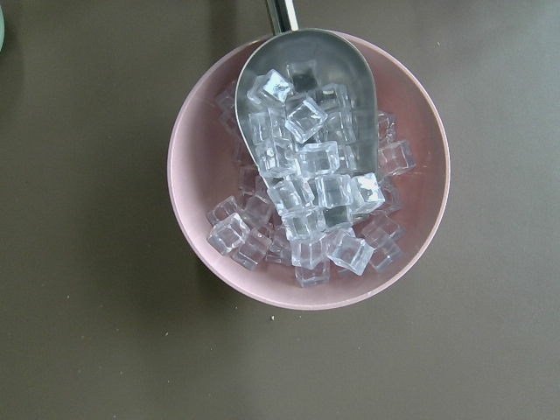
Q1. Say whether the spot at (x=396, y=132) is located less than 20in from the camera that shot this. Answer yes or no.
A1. Yes

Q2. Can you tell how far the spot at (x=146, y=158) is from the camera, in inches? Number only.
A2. 15

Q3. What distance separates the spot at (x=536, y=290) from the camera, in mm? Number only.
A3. 379

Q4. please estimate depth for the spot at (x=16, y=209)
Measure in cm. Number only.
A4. 38

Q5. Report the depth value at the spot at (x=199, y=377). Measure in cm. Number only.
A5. 37

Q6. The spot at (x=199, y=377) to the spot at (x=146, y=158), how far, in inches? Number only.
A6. 8

